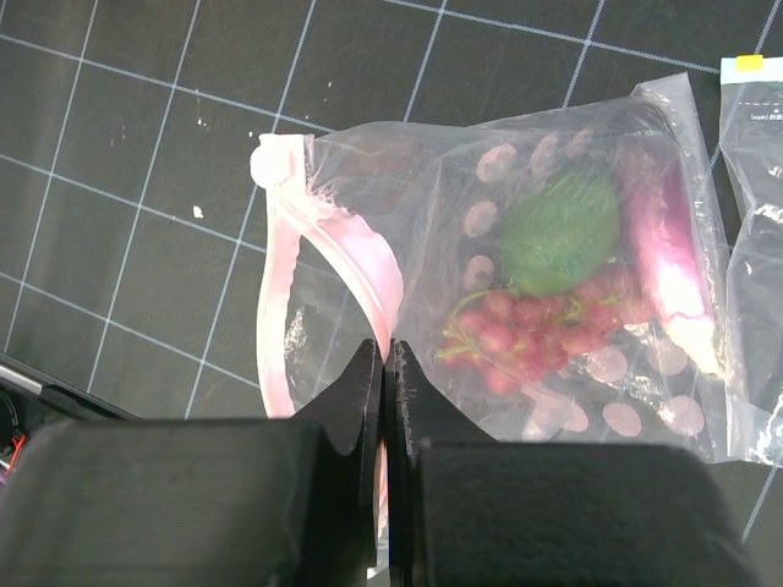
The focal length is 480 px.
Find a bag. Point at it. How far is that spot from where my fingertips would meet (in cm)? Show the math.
Where the fingertips would meet: pixel (384, 350), depth ~ 14.9 cm
Bag: pixel (751, 80), depth ~ 30.7 cm
Forward = object depth - fingertip depth = 30.7 - 14.9 = 15.8 cm
Right of the fingertips ~ 23.5 cm
Down from the fingertips ~ -15.6 cm
Distance = sqrt(forward**2 + right**2 + down**2) = sqrt(15.8**2 + 23.5**2 + (-15.6)**2) = 32.3 cm
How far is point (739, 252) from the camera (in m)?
0.313
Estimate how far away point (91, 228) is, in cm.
43.4
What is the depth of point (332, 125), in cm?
37.8
